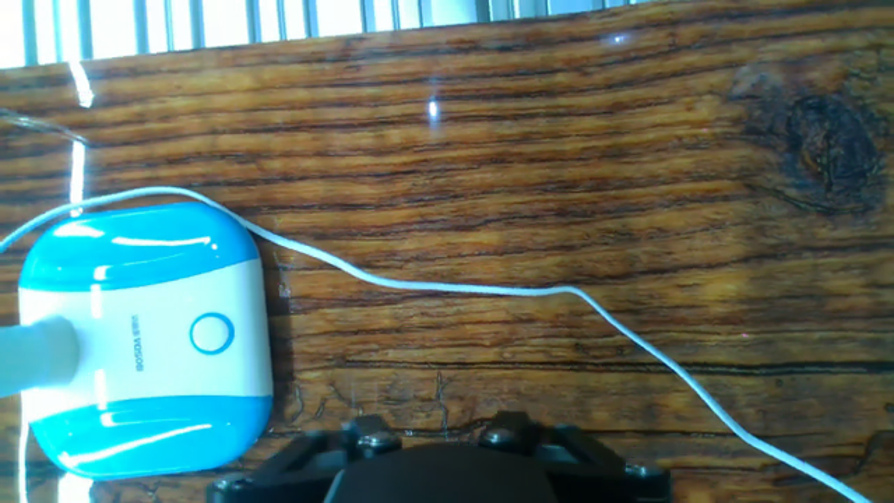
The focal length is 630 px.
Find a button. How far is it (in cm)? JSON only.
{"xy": [213, 326], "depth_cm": 39.3}
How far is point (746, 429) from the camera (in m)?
0.40
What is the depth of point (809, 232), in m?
0.41
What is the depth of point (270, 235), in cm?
42.2
